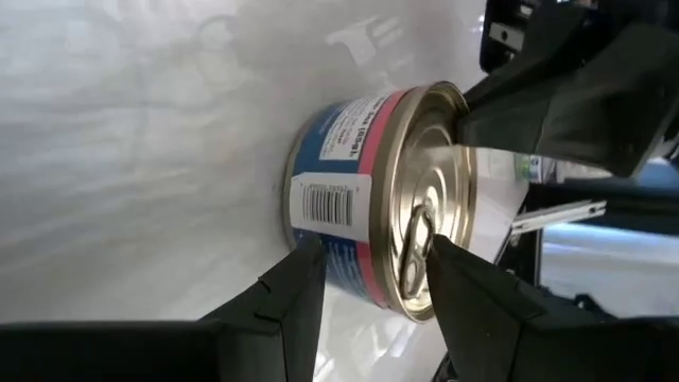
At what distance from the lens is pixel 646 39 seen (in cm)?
12.2

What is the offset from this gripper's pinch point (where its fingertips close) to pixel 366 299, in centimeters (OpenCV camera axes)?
(-0.2, 1.7, 0.8)

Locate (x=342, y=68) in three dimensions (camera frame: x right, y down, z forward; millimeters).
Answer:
(0, -52, 141)

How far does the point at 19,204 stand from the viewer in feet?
0.21

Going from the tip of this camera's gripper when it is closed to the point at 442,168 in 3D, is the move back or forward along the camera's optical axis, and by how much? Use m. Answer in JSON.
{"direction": "forward", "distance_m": 0.024}

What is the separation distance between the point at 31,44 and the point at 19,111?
13 millimetres

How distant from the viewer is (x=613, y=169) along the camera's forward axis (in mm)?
141

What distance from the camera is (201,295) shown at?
0.10 m

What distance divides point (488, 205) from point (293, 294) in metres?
0.33

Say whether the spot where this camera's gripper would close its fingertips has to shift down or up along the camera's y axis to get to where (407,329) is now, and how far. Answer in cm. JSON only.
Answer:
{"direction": "down", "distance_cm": 6.9}

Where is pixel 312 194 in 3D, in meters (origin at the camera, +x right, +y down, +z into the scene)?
(-0.010, 0.000, 0.113)

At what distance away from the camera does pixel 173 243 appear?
9.1cm

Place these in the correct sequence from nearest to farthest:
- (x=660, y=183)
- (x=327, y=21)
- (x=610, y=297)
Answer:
(x=327, y=21) < (x=660, y=183) < (x=610, y=297)

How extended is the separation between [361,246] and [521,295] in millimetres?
48

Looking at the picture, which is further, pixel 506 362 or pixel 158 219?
pixel 158 219

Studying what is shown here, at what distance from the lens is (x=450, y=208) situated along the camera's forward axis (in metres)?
0.14

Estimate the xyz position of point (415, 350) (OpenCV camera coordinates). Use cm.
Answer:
(5.0, 10.8, 23.5)

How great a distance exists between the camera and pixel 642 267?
2.28m

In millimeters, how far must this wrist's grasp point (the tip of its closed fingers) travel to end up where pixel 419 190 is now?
28

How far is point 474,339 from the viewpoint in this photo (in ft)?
0.24

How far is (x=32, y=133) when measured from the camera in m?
0.07

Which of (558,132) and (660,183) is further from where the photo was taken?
(660,183)

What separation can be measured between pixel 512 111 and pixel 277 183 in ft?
0.30

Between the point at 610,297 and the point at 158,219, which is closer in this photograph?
the point at 158,219

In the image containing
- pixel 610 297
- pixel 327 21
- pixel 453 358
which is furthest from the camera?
pixel 610 297

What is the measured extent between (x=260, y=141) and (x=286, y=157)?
1.3 cm

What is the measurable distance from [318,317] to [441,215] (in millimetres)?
69
